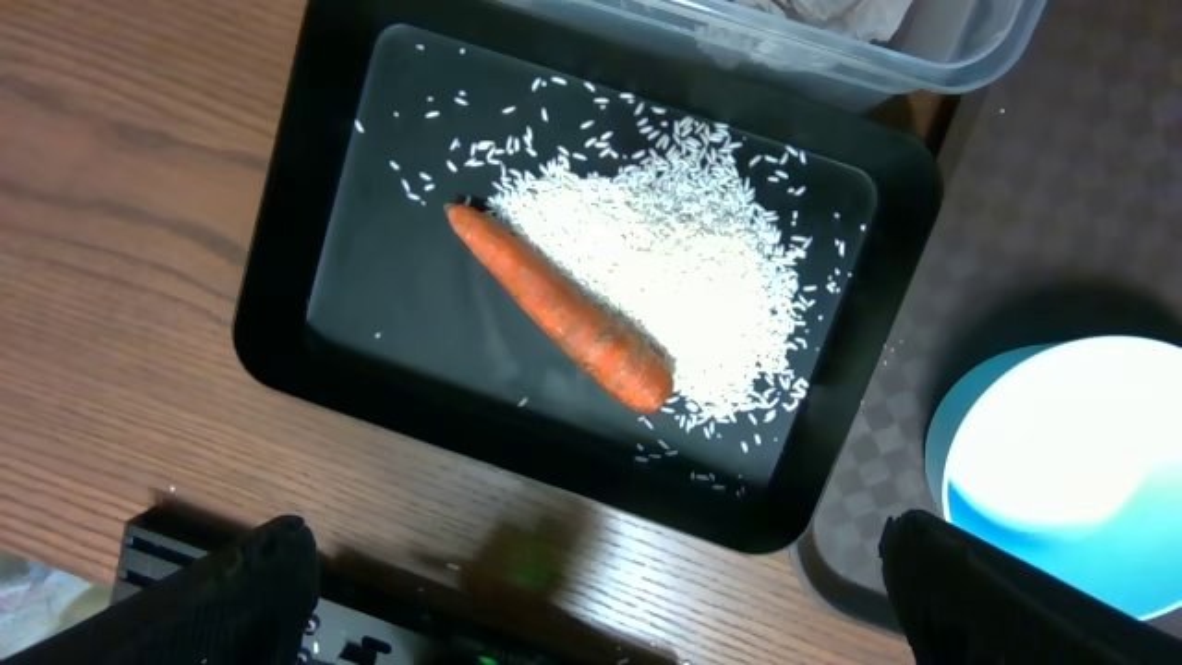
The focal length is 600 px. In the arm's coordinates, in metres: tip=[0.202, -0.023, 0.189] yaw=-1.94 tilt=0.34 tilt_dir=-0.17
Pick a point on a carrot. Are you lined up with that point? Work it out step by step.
Carrot: pixel (604, 348)
Where the gripper would land: (619, 364)
Gap right in the picture ≈ -0.007 m
Gap up in the picture ≈ 0.007 m
Picture right, in the arm's axes = (cos(yaw), sin(yaw)) = (cos(-1.94), sin(-1.94)) = (-0.361, -0.933)
Picture up, in the arm's axes = (-sin(yaw), cos(yaw)) = (0.933, -0.361)
Move = gap right × picture right + gap up × picture up = -0.007 × (-0.361, -0.933) + 0.007 × (0.933, -0.361) = (0.009, 0.004) m
New position = tip + move = (0.202, -0.023) + (0.009, 0.004) = (0.211, -0.019) m
Length of the move = √(0.009² + 0.004²) = 0.010 m
Lined up (within 0.02 m)? 0.010 < 0.02, so yes
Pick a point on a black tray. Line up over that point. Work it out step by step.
Black tray: pixel (396, 276)
Where the gripper would land: (619, 364)
Gap right in the picture ≈ -0.112 m
Gap up in the picture ≈ 0.036 m
Picture right, in the arm's axes = (cos(yaw), sin(yaw)) = (cos(-1.94), sin(-1.94)) = (-0.361, -0.933)
Picture up, in the arm's axes = (-sin(yaw), cos(yaw)) = (0.933, -0.361)
Move = gap right × picture right + gap up × picture up = -0.112 × (-0.361, -0.933) + 0.036 × (0.933, -0.361) = (0.074, 0.092) m
New position = tip + move = (0.202, -0.023) + (0.074, 0.092) = (0.276, 0.069) m
Length of the move = √(0.074² + 0.092²) = 0.118 m
Lined up before moving (within 0.02 m)? 0.118 ≥ 0.02, so no
